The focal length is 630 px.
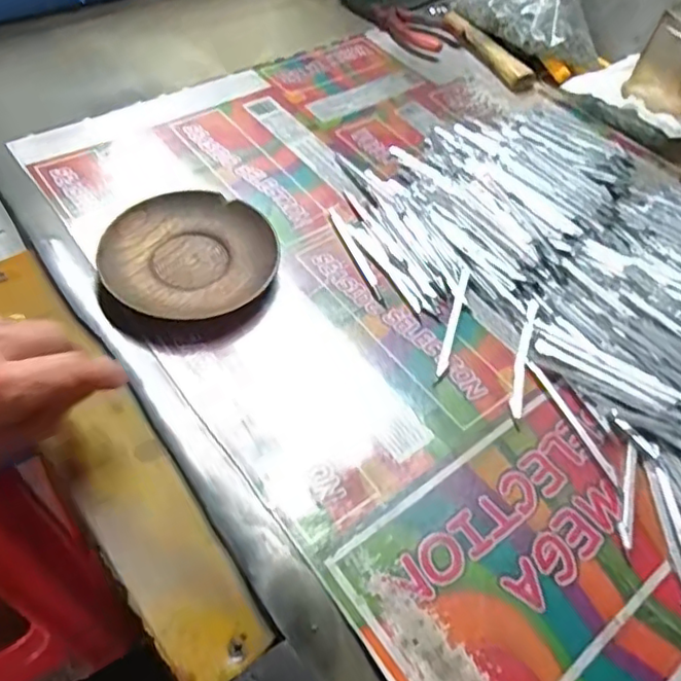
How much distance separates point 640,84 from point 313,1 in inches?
13.19

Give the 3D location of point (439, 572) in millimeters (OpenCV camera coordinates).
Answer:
(49, 115, 322)

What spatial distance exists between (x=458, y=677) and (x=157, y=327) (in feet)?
0.808

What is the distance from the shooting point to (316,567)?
313mm

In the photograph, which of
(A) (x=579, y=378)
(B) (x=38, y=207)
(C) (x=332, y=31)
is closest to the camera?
(A) (x=579, y=378)

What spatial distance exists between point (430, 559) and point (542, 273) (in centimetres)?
21.2

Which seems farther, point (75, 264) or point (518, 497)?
point (75, 264)

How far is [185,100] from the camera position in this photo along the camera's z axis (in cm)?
53.4

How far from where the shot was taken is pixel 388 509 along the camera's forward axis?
336 mm

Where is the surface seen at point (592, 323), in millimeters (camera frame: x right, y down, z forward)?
(165, -12, 420)

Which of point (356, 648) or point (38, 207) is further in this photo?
point (38, 207)

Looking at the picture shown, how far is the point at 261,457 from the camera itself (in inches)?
13.51

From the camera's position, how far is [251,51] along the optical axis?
24.31 inches

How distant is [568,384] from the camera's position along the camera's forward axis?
1.297 ft

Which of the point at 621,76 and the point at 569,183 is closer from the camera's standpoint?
the point at 569,183

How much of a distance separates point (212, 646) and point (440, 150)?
0.400 metres

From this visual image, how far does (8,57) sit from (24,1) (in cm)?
6.2

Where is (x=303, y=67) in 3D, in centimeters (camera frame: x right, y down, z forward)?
(-3.5, -26.1, 58.2)

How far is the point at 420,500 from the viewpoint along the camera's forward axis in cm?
34.2

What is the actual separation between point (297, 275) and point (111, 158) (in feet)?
0.623

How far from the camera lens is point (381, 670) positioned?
0.958 ft

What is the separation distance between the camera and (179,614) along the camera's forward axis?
0.294 m

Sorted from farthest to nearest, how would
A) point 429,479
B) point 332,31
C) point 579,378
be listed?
1. point 332,31
2. point 579,378
3. point 429,479
